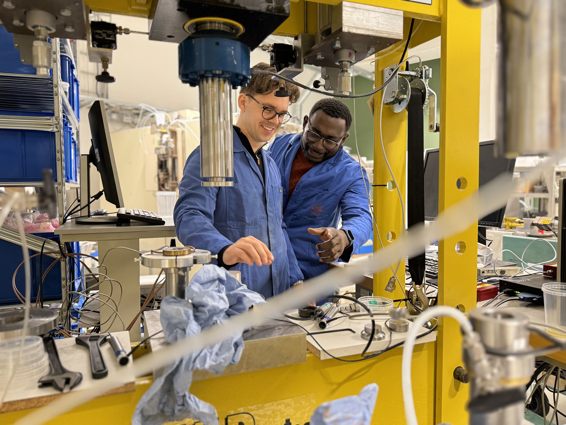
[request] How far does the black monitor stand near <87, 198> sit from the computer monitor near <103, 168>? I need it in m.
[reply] approx 0.274 metres
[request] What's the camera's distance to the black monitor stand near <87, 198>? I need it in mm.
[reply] Approximately 2123 millimetres.
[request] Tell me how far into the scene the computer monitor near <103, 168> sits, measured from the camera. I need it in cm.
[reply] That's 190.9 centimetres.
